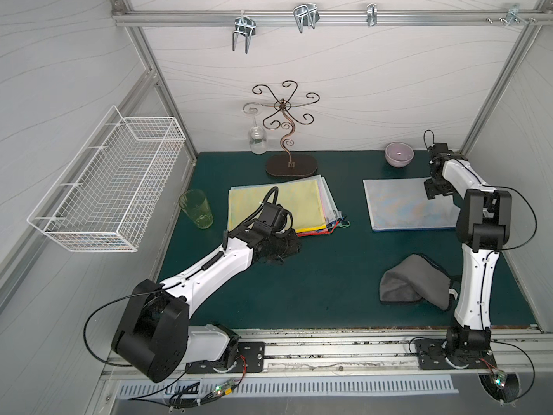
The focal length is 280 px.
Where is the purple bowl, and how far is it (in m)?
(398, 154), 1.203 m
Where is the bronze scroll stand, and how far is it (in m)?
(279, 166), 1.173 m
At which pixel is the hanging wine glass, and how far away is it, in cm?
(257, 135), 97.0 cm
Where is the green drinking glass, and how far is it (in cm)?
(194, 204), 96.1 cm
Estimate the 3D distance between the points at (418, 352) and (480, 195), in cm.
45.1
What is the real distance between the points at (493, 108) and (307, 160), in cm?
74.0
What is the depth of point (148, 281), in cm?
45.2
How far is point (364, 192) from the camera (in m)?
1.11
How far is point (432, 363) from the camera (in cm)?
74.1
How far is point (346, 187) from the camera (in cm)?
112.7
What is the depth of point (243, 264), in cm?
57.7
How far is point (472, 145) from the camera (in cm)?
120.9
